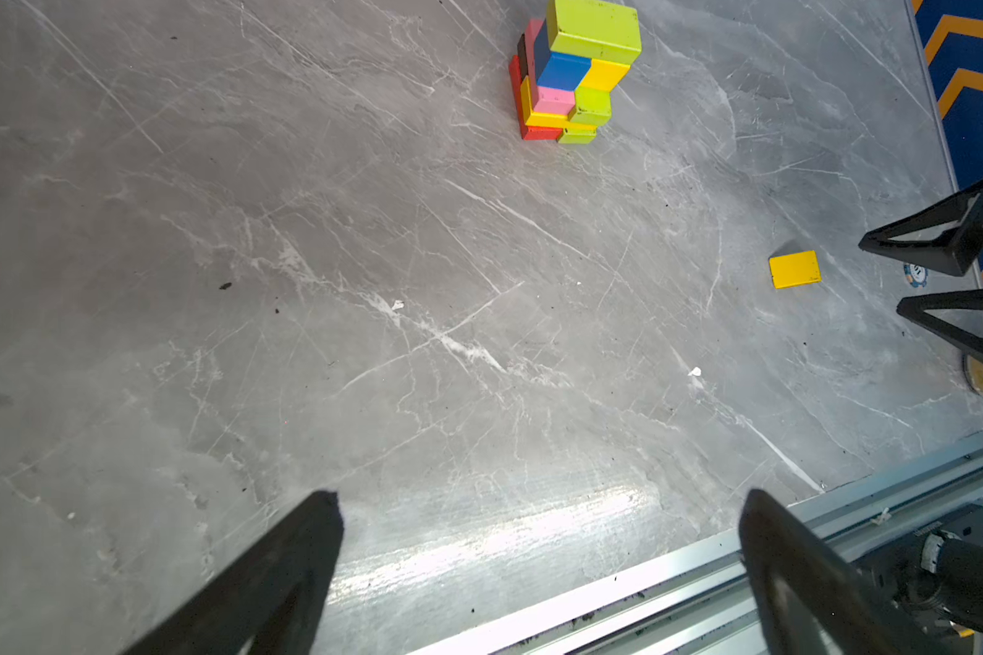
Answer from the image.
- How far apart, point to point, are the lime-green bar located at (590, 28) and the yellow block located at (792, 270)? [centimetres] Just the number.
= 28.9
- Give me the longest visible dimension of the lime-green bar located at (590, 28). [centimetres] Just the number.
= 6.3
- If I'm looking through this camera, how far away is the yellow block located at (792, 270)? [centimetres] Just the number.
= 39.9
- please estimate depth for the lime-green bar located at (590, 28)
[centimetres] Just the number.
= 26.0
